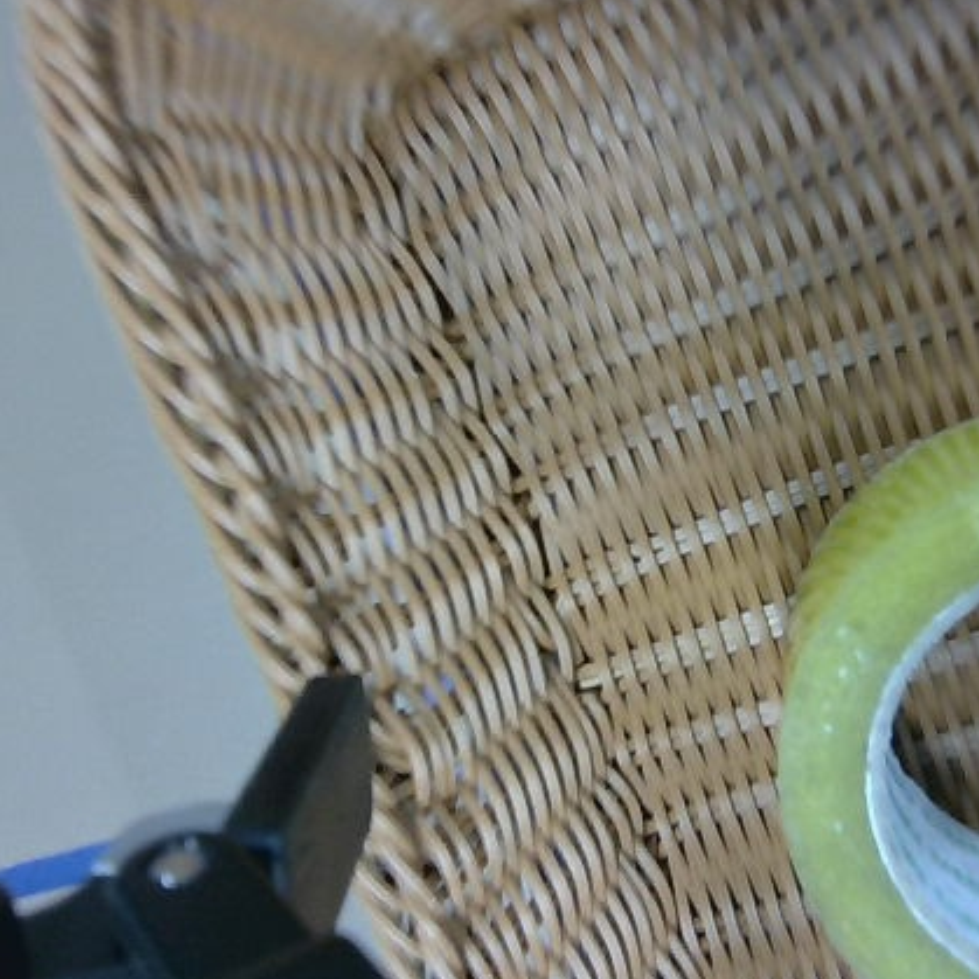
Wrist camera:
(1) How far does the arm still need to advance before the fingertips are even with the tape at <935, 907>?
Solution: 0.026 m.
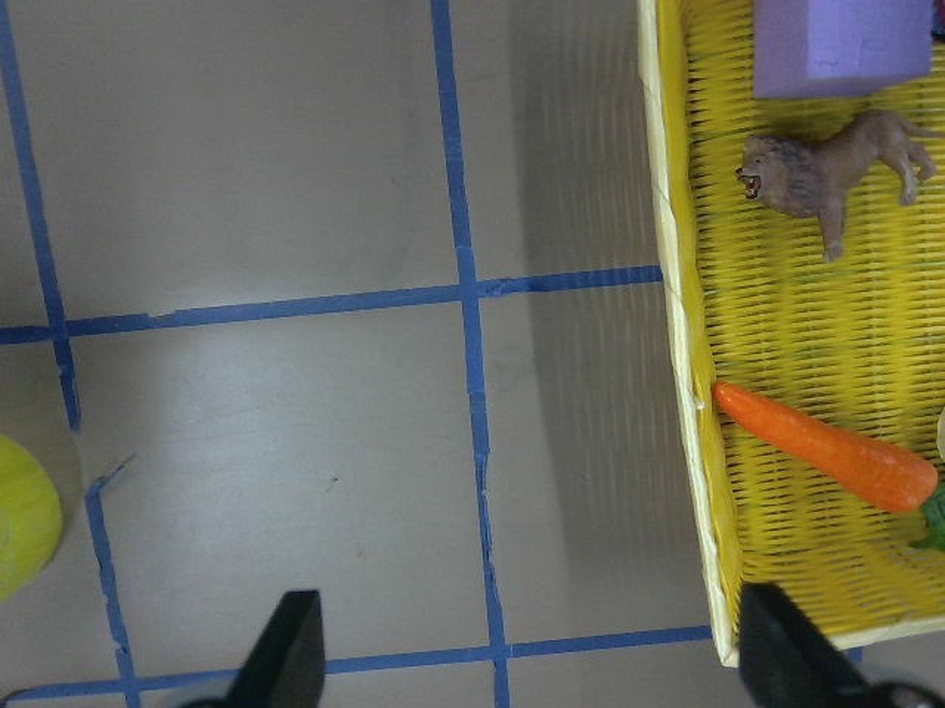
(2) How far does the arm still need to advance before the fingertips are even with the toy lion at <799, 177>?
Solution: 0.213 m.
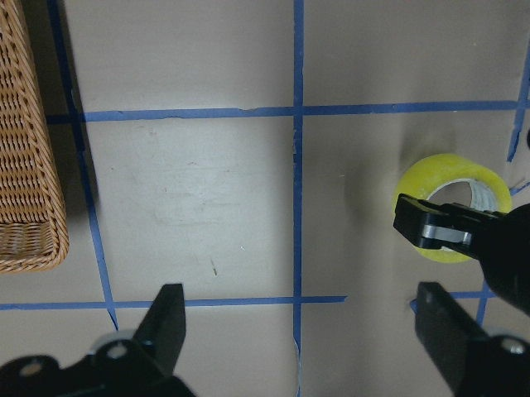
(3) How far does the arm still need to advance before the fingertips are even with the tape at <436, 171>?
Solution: 0.244 m.
